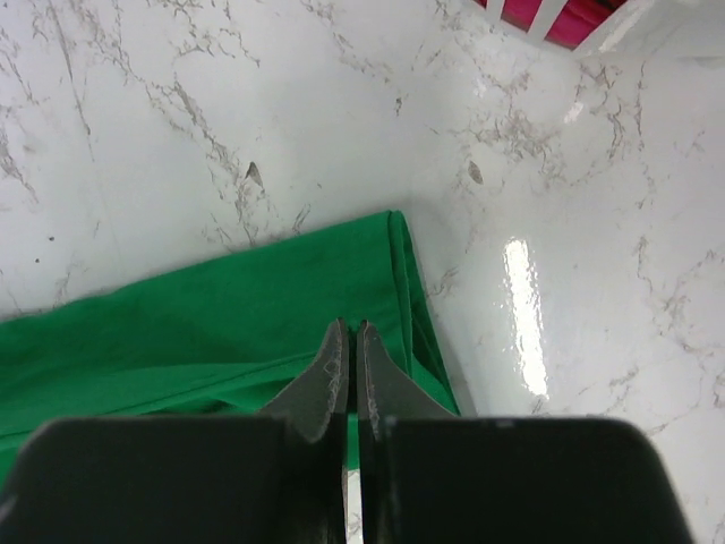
3D distance between point (389, 34) and point (568, 73) ... 9.3 centimeters
point (568, 73) depth estimate ... 21.8 centimeters
point (261, 30) camera distance ... 24.9 centimeters
